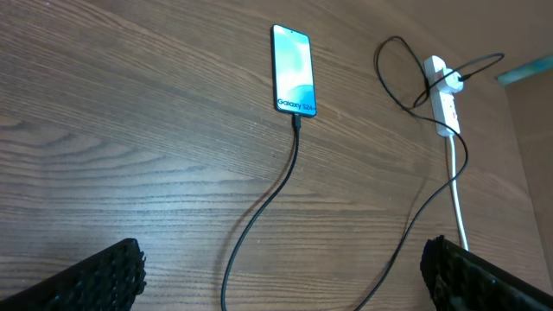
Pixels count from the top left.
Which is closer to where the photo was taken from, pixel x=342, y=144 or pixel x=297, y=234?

pixel x=297, y=234

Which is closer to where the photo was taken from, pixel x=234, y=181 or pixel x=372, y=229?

pixel x=234, y=181

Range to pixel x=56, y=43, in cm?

30.3

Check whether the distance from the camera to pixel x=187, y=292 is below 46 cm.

yes

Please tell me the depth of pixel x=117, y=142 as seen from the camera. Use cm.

30.8

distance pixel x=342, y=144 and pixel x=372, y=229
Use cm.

15.0

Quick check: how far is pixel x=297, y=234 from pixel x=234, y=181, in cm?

11.7

